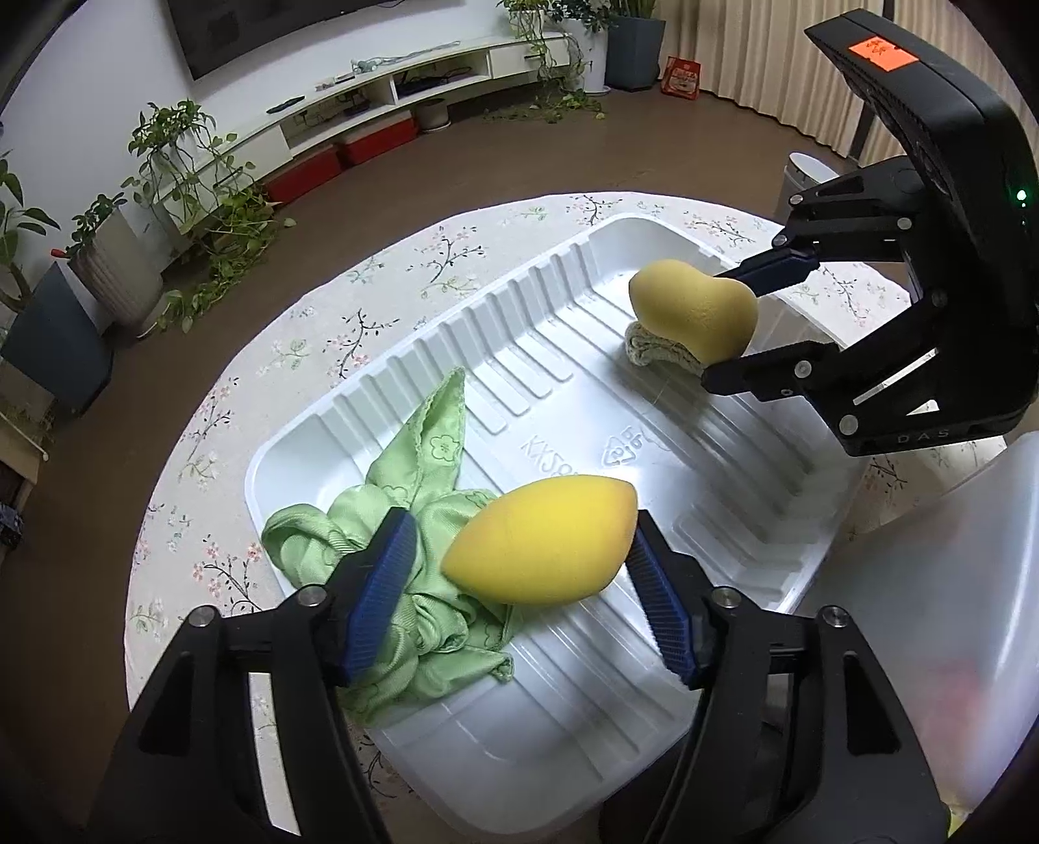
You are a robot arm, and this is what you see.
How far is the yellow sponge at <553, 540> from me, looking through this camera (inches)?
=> 3.9 inches
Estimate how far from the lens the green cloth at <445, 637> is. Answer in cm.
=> 11.1 centimetres
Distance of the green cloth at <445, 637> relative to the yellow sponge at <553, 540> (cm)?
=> 5.0 centimetres
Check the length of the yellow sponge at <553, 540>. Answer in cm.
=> 5.0 centimetres
